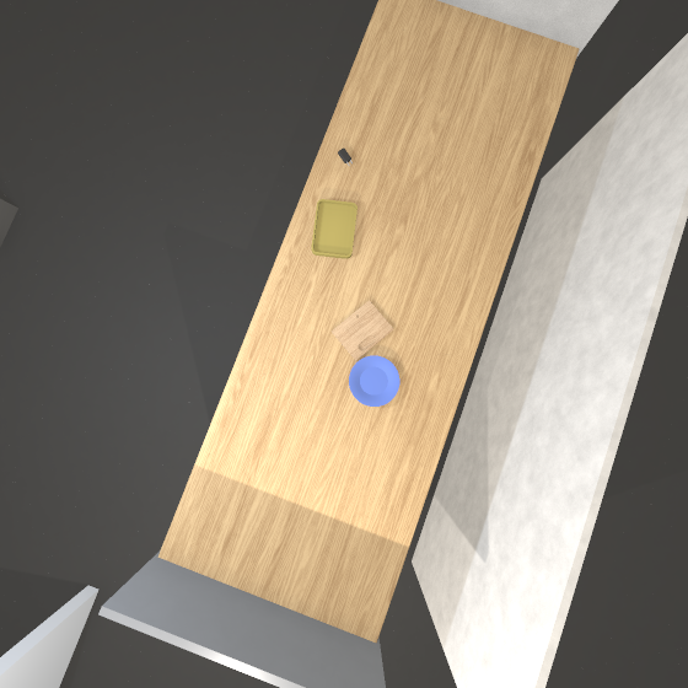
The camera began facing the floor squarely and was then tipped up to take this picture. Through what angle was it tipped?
~5°

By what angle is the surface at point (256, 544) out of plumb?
~90°

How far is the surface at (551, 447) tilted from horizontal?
~90°

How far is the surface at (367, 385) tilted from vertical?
~89°

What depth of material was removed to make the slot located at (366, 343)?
~0.2 inches

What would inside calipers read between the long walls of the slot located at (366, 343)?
~1.1 inches

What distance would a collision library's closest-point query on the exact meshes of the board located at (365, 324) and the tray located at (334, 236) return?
~5.8 inches

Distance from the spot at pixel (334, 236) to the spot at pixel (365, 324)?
~11.6 inches

